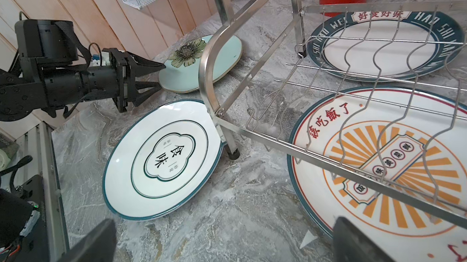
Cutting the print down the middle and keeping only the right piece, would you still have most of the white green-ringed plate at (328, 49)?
Yes
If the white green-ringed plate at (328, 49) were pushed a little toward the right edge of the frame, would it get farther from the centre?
Yes
